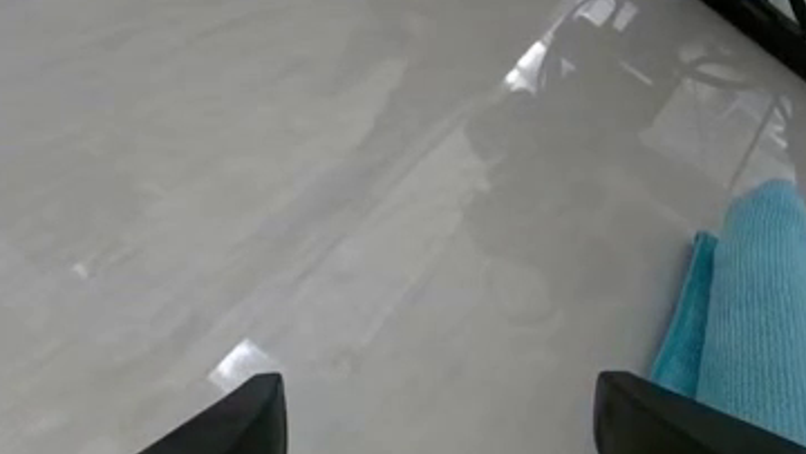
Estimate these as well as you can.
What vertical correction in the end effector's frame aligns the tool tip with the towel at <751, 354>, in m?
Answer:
down: 0.048 m
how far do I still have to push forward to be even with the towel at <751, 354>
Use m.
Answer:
~0.123 m
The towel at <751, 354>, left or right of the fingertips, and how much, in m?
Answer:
right: 0.116 m
